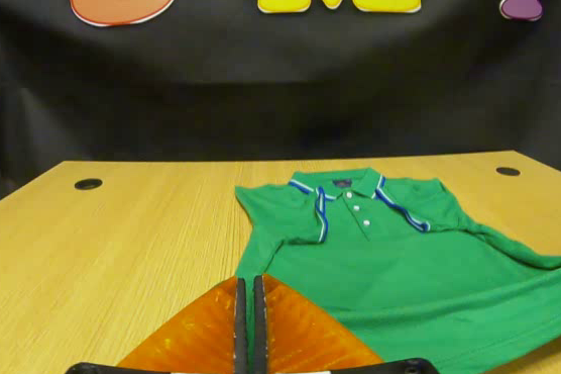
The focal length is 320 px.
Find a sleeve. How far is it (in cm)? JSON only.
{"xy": [286, 219], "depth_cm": 40.2}
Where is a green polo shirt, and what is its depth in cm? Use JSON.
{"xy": [442, 290], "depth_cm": 23.1}
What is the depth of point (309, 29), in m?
0.615
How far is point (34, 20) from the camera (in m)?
0.621
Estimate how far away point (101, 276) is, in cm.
29.6
